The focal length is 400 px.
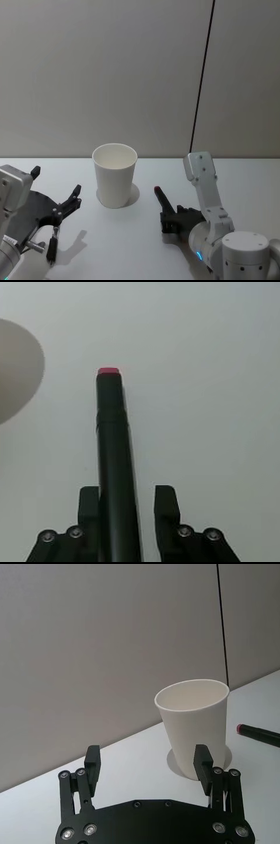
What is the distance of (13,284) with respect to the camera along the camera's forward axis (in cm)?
26.5

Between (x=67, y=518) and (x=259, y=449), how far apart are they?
10.0 cm

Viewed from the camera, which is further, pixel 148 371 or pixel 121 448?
pixel 148 371

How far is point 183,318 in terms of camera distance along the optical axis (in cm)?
25.3

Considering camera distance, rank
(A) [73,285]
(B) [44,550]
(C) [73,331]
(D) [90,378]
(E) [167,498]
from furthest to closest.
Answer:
1. (A) [73,285]
2. (C) [73,331]
3. (D) [90,378]
4. (E) [167,498]
5. (B) [44,550]

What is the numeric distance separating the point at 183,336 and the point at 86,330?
2.34 inches

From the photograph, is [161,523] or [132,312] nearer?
[161,523]

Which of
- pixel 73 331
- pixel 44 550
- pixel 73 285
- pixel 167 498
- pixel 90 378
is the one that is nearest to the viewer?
pixel 44 550

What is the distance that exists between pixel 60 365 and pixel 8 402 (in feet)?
0.122

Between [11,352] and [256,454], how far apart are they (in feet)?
0.484

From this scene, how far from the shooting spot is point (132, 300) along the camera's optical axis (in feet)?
0.852

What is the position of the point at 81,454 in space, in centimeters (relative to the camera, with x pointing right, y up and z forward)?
(-2.9, -1.6, 19.5)

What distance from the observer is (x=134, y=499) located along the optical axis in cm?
17.3

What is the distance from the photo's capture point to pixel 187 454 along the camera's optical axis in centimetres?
19.9

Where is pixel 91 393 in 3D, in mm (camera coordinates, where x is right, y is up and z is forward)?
(-27, 15, 216)

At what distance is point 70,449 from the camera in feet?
0.643

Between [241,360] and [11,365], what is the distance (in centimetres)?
13.3

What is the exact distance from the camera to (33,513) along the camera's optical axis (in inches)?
6.94

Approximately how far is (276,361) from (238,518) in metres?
0.101

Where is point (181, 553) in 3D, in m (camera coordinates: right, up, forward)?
(0.015, -0.049, 0.150)

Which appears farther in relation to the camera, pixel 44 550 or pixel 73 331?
pixel 73 331

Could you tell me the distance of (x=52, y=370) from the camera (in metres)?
0.223

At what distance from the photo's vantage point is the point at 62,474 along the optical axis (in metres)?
0.188
